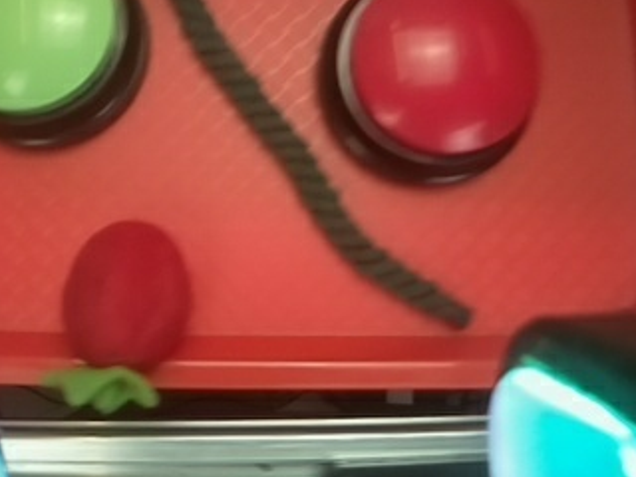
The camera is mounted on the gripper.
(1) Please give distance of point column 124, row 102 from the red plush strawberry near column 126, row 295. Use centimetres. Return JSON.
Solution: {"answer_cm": 7.8}
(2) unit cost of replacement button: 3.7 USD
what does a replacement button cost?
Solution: A replacement button costs 3.7 USD.
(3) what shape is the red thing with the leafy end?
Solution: It's a rounded oval, a bit like an egg.
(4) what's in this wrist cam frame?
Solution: A red surface with two dome buttons, a dark piece of rope and a red toy with a green leafy end, seen from above with part of the gripper in view.
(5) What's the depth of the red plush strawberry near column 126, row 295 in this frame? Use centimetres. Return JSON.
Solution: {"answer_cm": 22.0}
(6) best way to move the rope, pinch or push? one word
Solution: Pinch
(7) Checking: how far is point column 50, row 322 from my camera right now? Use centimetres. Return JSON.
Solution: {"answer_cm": 24.8}
